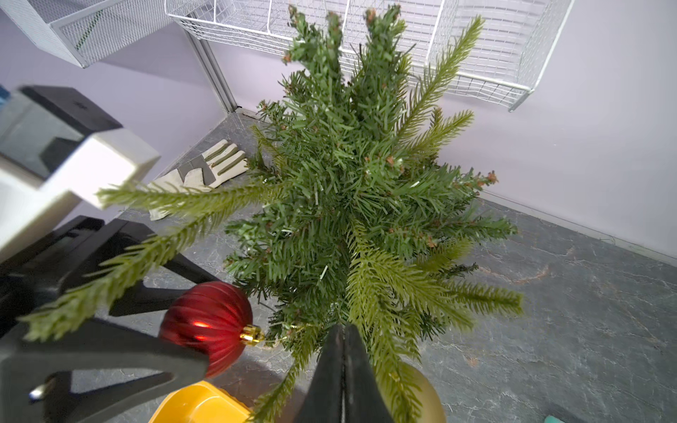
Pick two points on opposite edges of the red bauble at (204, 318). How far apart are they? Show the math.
Actual size: about 5.0 cm
Opposite edges: (183, 294), (238, 357)
Size in the image = sqrt((238 - 183)^2 + (357 - 294)^2) = 84 px
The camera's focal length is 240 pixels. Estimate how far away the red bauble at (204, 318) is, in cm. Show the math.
Depth = focal length * actual size / size in the image = 240 * 5.0 / 84 = 14.3 cm
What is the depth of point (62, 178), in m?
0.08
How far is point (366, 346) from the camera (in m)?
0.15
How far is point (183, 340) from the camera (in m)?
0.13
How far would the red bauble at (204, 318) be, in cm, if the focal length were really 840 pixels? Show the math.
Depth = focal length * actual size / size in the image = 840 * 5.0 / 84 = 50.0 cm
